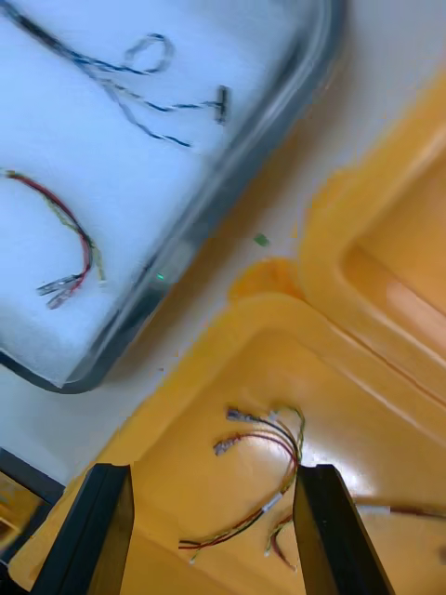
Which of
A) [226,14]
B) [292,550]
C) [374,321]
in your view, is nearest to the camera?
[374,321]

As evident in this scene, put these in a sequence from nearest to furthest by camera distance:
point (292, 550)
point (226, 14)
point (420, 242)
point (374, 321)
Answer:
point (374, 321), point (226, 14), point (420, 242), point (292, 550)

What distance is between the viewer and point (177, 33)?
0.528 feet

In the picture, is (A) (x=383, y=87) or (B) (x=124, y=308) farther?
(B) (x=124, y=308)

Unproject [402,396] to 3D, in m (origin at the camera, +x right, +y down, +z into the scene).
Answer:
(0.075, 0.040, 0.146)

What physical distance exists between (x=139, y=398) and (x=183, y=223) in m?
0.134

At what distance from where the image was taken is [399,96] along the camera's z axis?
0.160 meters

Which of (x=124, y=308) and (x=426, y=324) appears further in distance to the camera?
(x=124, y=308)

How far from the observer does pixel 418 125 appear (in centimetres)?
10.6

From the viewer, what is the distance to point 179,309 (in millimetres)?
223

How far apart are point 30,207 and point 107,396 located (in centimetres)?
13.8

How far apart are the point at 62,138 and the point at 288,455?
0.240m

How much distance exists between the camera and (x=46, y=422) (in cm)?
28.7

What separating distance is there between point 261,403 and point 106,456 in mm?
100

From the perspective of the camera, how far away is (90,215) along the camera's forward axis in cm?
20.0

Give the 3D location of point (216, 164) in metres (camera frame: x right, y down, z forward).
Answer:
(0.001, -0.065, 0.179)

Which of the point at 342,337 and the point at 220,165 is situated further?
the point at 220,165

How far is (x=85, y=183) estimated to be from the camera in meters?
0.193

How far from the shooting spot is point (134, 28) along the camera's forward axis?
0.532ft

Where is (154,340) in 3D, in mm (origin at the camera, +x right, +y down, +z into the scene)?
(-39, 28, 236)

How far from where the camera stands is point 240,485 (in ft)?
0.898

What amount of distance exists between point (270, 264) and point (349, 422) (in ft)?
0.385

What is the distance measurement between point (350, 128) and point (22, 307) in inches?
8.33
